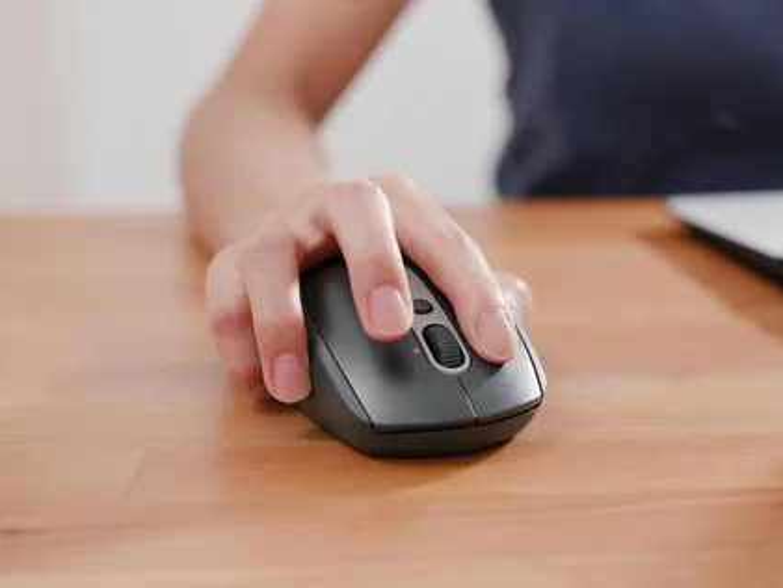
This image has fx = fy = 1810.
**What's the camera's distance to the black wireless mouse? Tell me briefly.**
The camera is 0.525 m from the black wireless mouse.

**What distance is the surface at column 458, row 300 from the camera at? Tell me briefly.**
Looks like 0.557 m.

**From where this photo was taken, how far away is the surface at column 443, row 441? Tell me briefly.**
The camera is 0.521 m from the surface at column 443, row 441.

**What distance separates the surface at column 583, row 443 from the camera? Tell me briefly.**
I'd say 0.539 m.

**what depth is the surface at column 397, row 382 at
Tell me briefly.**
The surface at column 397, row 382 sits about 0.524 m away.

**Next, the distance between the black wireless mouse at pixel column 410, row 376 and the surface at column 397, row 382. Tell me briefly.**
It comes to 0.004 m.

